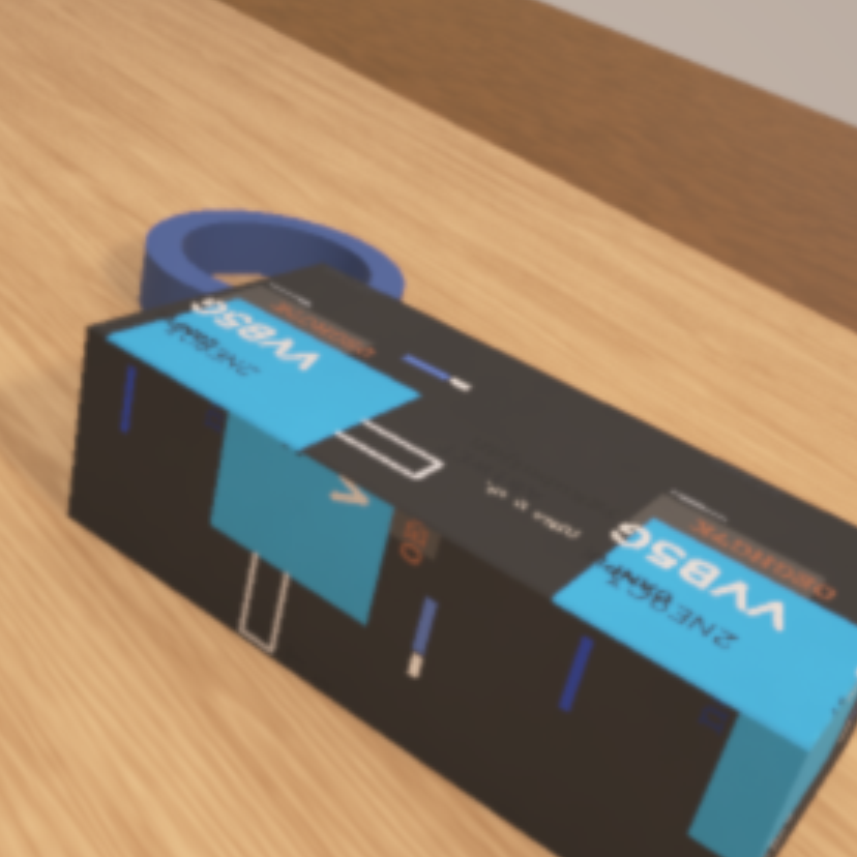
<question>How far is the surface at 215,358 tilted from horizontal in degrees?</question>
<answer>0</answer>
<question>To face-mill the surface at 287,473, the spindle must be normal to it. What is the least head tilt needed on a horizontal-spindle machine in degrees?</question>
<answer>0</answer>
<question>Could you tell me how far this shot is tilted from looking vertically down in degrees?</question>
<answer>62</answer>
